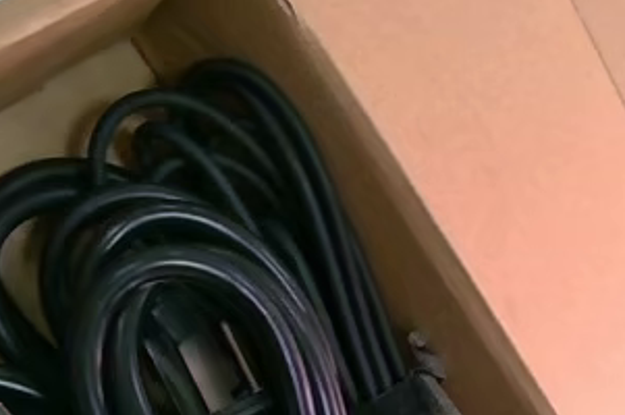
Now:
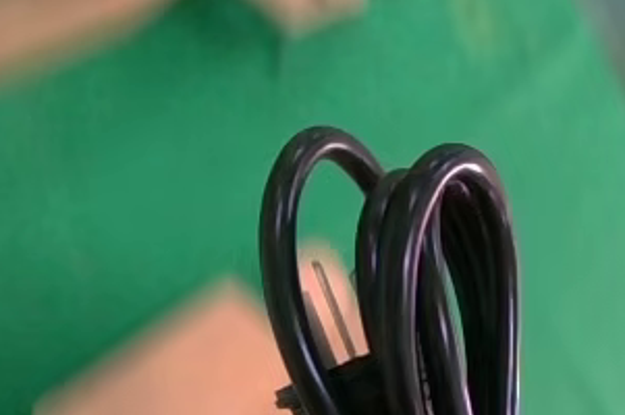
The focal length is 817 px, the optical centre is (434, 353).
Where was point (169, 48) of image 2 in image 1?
out of view
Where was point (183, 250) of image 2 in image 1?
out of view
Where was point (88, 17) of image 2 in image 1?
out of view
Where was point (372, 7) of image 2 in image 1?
out of view
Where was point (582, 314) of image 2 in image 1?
out of view
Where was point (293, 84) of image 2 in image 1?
out of view
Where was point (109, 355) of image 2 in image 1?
out of view
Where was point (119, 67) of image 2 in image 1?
out of view
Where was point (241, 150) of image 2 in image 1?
out of view
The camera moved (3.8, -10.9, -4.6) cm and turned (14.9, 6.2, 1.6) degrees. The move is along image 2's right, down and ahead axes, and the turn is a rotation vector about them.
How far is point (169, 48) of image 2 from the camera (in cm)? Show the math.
Same point in image 1: out of view, so can't triangulate
Depth by eye ≈ 36.8 cm
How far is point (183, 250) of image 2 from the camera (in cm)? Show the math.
Same point in image 1: out of view, so can't triangulate
Depth by eye ≈ 34.9 cm
